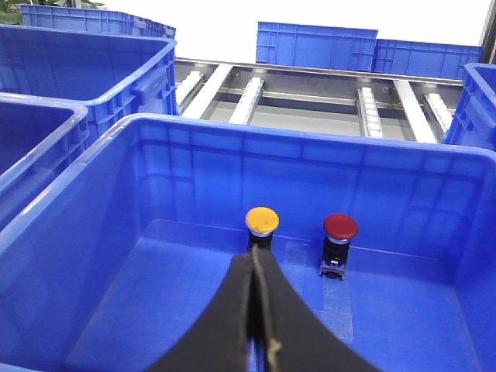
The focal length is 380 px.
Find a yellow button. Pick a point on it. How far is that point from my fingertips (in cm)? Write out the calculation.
Where the fingertips would meet: at (253, 281), depth ≈ 11.7 cm
Yellow button: at (262, 220), depth ≈ 42.4 cm
Ahead = object depth - fingertip depth = 42.4 - 11.7 = 30.7 cm
Right of the fingertips ≈ 1.2 cm
Down from the fingertips ≈ 1.5 cm
Distance = sqrt(ahead^2 + right^2 + down^2) = sqrt(30.7^2 + 1.2^2 + 1.5^2) = 30.8 cm
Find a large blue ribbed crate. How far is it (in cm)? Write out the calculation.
Location: (339, 48)
Edge pixels: (257, 42), (373, 50)
Apparent size = sqrt((373 - 257)^2 + (50 - 42)^2) = 116 px
Actual size ≈ 36.6 cm
Depth = focal length * actual size / apparent size = 380 * 36.6 / 116 = 119.9 cm
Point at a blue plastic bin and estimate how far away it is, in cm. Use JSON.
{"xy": [109, 67], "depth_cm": 75.8}
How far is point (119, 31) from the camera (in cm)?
152.3
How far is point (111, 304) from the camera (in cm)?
41.3
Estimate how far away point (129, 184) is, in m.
0.451
